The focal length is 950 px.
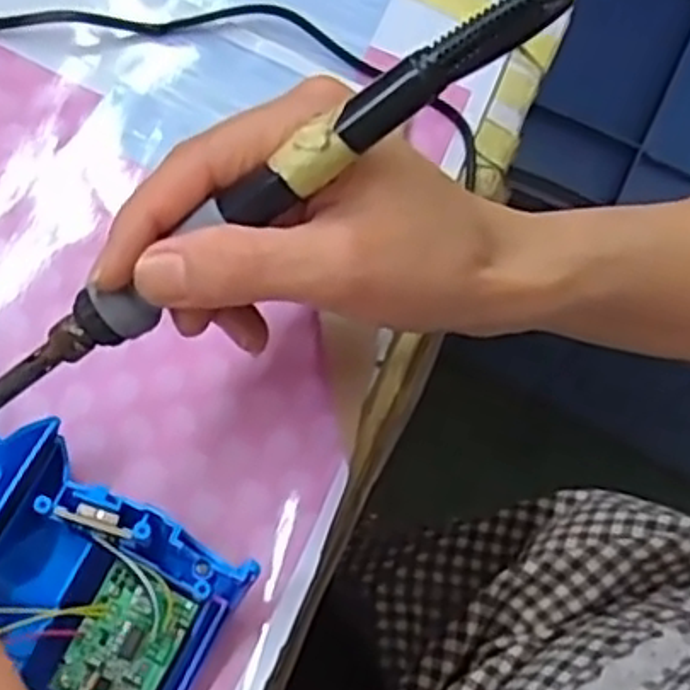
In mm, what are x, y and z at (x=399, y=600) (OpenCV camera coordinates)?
(26, 134, 518)

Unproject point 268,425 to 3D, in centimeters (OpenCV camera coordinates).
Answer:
(-2.9, 2.8, 34.1)

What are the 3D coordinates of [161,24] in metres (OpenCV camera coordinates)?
(-0.078, -0.136, 0.390)

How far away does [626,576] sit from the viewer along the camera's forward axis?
48.7 cm

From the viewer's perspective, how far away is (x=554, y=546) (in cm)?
51.8

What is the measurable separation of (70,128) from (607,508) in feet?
1.108

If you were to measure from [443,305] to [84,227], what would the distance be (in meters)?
0.155

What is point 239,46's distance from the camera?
391 millimetres

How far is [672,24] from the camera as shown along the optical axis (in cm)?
88.9

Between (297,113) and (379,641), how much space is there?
327 millimetres

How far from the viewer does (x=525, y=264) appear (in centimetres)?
28.5

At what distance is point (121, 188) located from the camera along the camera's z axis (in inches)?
14.23

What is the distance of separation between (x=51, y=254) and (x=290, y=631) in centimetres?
16.2

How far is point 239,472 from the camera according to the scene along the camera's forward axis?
1.084ft

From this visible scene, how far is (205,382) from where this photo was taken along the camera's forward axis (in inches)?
13.56

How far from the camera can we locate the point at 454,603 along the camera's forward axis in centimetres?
52.4

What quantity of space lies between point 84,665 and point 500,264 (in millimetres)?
172
